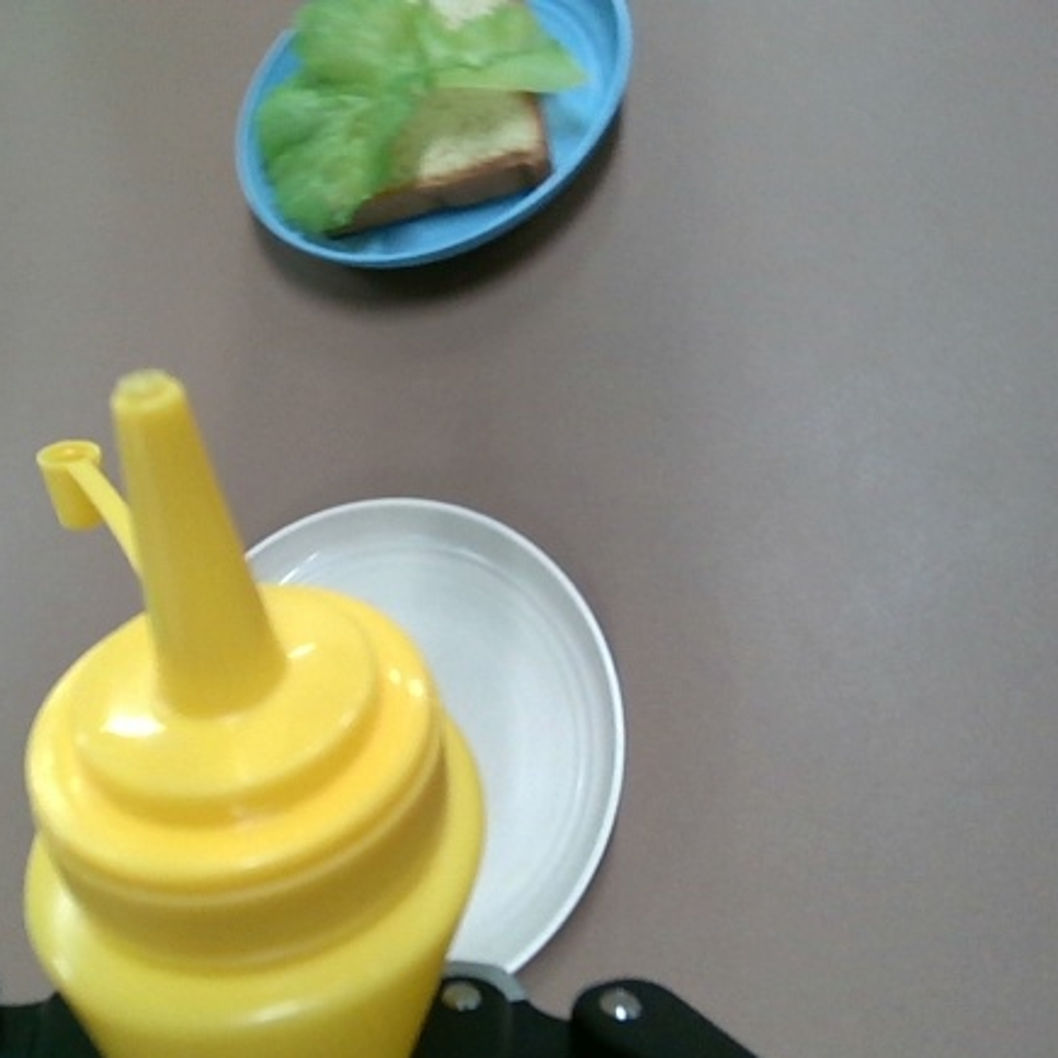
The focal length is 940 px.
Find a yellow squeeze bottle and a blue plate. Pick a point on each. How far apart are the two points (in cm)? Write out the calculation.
Yellow squeeze bottle: at (258, 789), depth ≈ 8.0 cm
Blue plate: at (607, 47), depth ≈ 42.2 cm
Gap across the image ≈ 28.2 cm
Depth gap = 42.2 − 8.0 = 34.2 cm
Straight-line distance = √(gap across the image² + depth gap²) = √(28.2² + 34.2²) = 44.3 cm
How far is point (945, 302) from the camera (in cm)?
35.8
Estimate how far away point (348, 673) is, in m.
0.087
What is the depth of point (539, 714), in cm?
35.7
